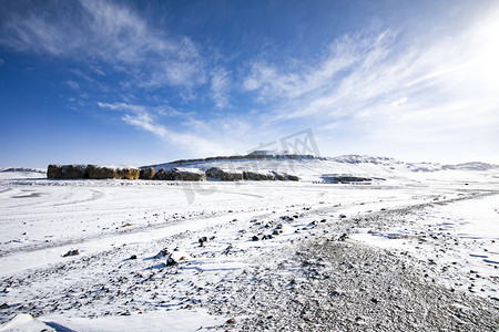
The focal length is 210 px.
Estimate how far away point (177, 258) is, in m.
3.332
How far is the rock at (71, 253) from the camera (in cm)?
390.8
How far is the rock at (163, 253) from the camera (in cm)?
365.6
